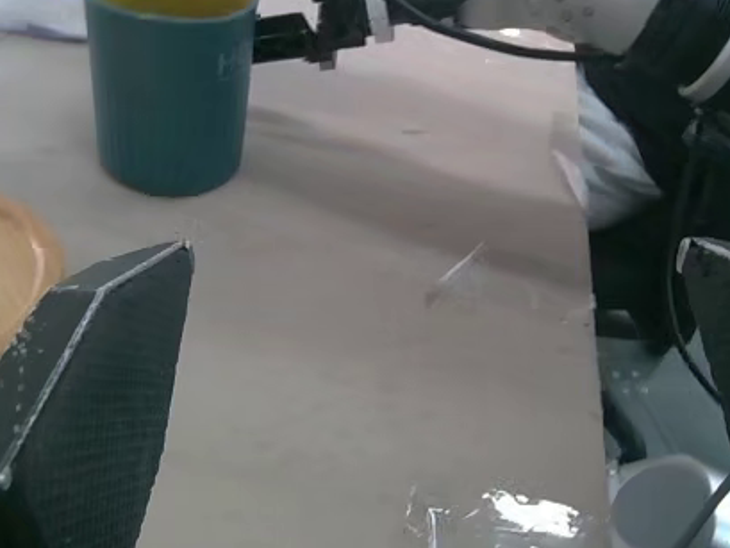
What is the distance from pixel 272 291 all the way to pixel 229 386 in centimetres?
5.6

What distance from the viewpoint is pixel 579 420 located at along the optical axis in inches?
10.89

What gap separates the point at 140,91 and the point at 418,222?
0.488 ft

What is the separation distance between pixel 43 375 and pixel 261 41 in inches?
13.42

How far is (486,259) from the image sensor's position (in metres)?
0.35

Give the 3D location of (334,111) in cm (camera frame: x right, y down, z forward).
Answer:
(-1.9, -10.3, 44.1)

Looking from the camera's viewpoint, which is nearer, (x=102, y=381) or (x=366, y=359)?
(x=102, y=381)

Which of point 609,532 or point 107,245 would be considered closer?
point 609,532

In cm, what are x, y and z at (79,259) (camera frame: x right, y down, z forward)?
(-12.1, -0.6, 29.8)

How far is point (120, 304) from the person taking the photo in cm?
7.6

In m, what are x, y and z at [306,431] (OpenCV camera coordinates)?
(-0.021, 0.055, 0.251)

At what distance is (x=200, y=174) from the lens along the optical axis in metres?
0.34

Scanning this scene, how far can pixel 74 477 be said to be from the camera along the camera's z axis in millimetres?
66

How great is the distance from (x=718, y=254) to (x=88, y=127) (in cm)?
36.0

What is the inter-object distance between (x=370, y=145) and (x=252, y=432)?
21.8 centimetres

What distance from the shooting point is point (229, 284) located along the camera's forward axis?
0.30m

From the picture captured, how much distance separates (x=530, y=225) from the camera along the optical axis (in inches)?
14.76

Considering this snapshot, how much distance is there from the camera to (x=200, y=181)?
0.34 m

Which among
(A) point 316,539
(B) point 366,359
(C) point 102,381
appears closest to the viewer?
(C) point 102,381

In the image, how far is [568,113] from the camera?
498mm

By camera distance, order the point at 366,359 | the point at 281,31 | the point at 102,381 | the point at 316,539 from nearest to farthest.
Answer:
the point at 102,381 < the point at 316,539 < the point at 366,359 < the point at 281,31

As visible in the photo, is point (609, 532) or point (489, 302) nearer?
point (609, 532)

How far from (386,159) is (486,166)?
0.200ft
